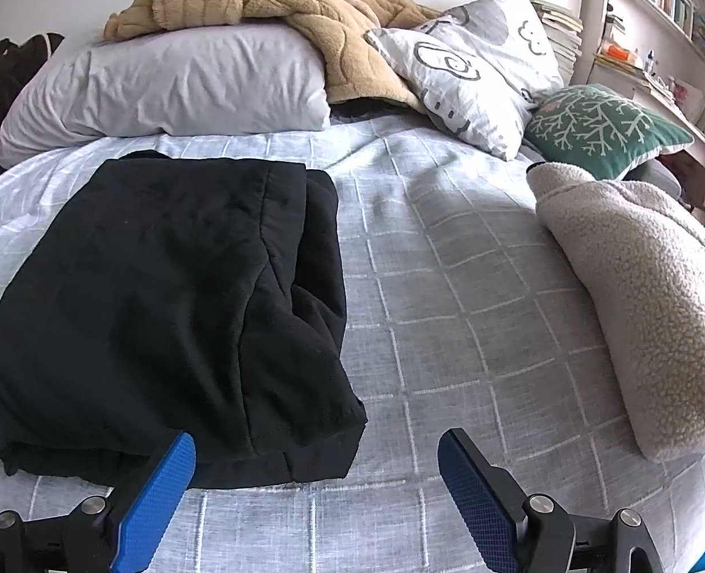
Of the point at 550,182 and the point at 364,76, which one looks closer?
the point at 550,182

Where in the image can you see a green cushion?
(605, 127)

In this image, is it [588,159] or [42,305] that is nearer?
[42,305]

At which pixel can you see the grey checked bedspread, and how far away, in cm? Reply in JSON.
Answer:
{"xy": [457, 309], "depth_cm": 31.3}

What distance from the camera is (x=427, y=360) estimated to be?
27.7 centimetres

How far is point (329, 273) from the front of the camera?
293mm

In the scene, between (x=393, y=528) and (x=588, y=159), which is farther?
(x=588, y=159)

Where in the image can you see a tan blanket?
(292, 1)

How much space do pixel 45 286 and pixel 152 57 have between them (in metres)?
0.517

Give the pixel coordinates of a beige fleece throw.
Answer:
(656, 302)

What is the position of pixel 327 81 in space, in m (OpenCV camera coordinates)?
(-0.035, -0.371, 0.552)

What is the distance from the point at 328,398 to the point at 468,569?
0.150 m

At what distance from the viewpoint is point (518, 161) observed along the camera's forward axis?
60.3 cm

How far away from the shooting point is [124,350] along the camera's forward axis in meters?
0.191

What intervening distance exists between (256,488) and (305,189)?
0.275 meters

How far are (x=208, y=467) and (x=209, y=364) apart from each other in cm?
6.8

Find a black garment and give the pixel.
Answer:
(167, 309)

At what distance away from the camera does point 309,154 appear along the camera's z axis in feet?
1.755

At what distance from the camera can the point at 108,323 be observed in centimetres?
20.1

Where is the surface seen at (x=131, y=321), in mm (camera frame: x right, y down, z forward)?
(-148, 19, 203)

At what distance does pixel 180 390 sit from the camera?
177 millimetres

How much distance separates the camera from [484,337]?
287mm
